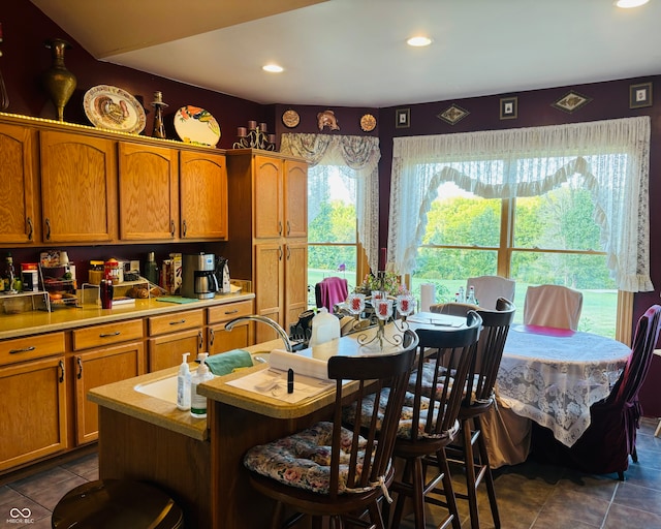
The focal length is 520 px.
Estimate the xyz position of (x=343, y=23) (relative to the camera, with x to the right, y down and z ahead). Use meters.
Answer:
(0.07, -1.40, 3.03)

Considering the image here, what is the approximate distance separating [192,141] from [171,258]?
98cm

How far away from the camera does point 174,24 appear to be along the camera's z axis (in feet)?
10.4

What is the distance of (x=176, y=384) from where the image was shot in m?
2.16

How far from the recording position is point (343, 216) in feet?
17.5

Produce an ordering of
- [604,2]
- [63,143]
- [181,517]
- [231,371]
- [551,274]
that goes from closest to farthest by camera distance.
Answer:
1. [181,517]
2. [231,371]
3. [604,2]
4. [63,143]
5. [551,274]

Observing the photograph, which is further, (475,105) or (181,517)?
(475,105)

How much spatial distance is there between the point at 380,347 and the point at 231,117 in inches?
132

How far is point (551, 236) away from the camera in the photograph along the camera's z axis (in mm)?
4520

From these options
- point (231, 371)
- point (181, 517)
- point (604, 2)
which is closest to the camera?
point (181, 517)

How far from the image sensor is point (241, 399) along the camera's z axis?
161cm

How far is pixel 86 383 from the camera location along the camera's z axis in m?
3.19

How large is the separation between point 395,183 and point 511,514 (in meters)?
3.24

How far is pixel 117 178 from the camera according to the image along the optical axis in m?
3.60

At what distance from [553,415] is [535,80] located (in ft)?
8.66

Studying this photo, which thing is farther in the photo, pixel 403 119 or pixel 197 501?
pixel 403 119

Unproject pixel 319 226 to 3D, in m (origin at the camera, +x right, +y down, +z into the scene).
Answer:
(-0.11, -0.39, 5.38)

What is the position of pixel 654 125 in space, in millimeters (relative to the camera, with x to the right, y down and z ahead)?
(2478, -1063, 4008)

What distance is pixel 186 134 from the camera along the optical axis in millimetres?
4305

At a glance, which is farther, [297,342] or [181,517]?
[297,342]

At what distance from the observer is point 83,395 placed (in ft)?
10.4

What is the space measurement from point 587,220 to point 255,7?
10.2 feet

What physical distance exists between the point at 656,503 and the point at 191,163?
375 cm
